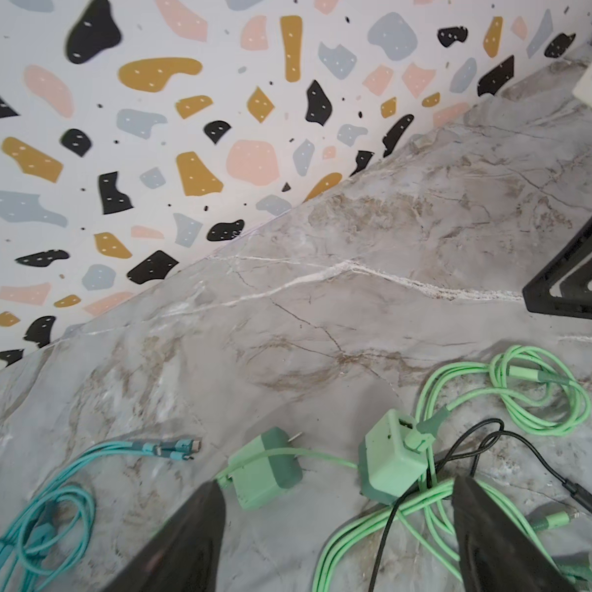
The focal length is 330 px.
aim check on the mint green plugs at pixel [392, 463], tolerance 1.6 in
No
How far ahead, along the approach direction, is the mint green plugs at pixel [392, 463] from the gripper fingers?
3.3 in
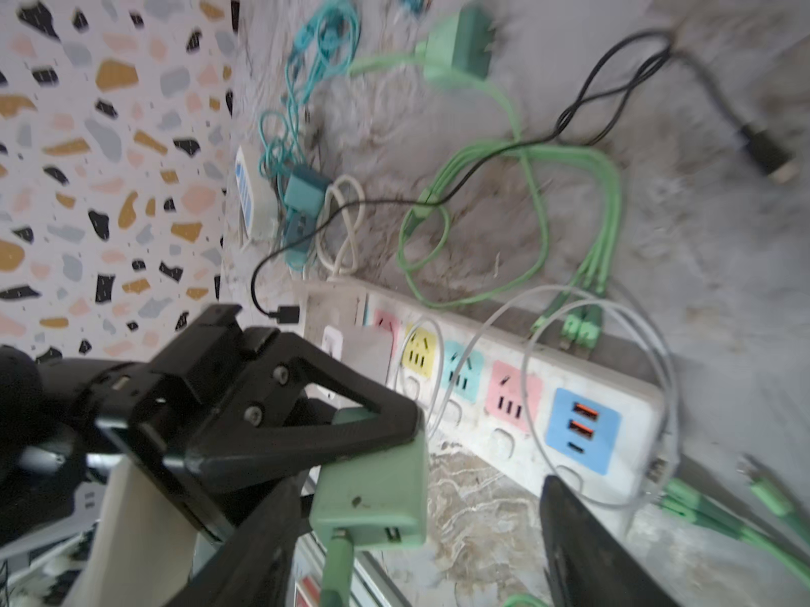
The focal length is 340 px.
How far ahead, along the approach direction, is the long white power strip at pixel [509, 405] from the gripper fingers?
4.1 in
